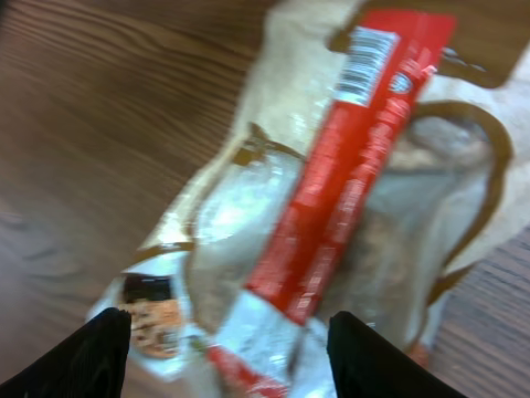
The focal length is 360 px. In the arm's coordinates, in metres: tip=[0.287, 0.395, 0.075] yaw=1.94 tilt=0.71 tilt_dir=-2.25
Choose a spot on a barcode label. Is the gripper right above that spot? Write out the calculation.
Barcode label: at (372, 45)
Going straight down, the gripper lands at: (278, 308)
Error right in the picture ≈ 0.040 m
Error up in the picture ≈ 0.103 m
Picture right, in the arm's axes = (cos(yaw), sin(yaw)) = (cos(1.94), sin(1.94)) = (-0.361, 0.933)
Picture up, in the arm's axes = (-sin(yaw), cos(yaw)) = (-0.933, -0.361)
Move = error right × picture right + error up × picture up = 0.040 × (-0.361, 0.933) + 0.103 × (-0.933, -0.361) = (-0.111, 0.000) m
New position = tip + move = (0.287, 0.395) + (-0.111, 0.000) = (0.176, 0.395) m
Distance to move = √((-0.111)² + 0.000²) = 0.111 m
Lined up (within 0.02 m)? 0.111 ≥ 0.02, so no
